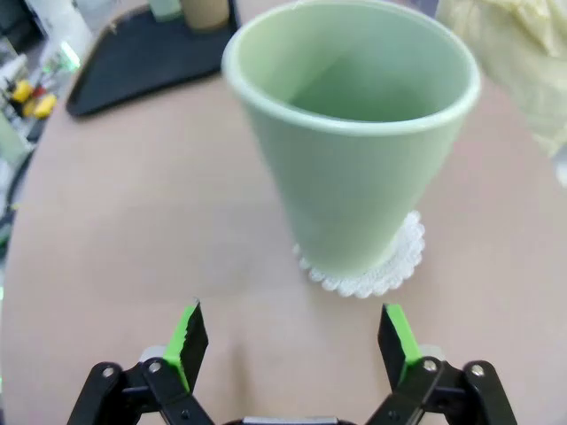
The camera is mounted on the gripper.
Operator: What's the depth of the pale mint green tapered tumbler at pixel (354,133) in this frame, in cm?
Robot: approximately 7.5 centimeters
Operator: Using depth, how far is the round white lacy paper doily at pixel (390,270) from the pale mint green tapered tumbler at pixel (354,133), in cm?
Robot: approximately 16.4 centimeters
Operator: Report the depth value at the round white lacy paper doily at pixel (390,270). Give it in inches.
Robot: approximately 8.6 inches
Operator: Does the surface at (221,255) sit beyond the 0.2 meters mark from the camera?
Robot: yes
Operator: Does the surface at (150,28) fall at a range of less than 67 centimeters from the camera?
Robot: yes
